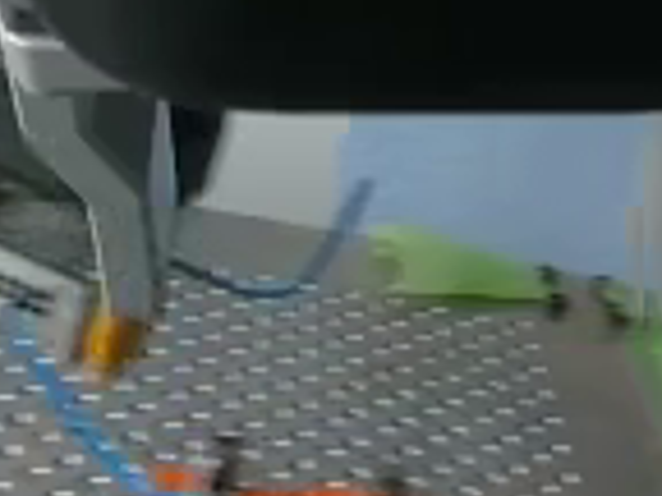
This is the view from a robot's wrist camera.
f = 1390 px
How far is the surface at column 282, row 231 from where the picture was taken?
67.1 cm.

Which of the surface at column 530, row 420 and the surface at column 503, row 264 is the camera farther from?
The surface at column 503, row 264.

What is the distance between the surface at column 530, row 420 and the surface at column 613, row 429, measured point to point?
3.5 cm.

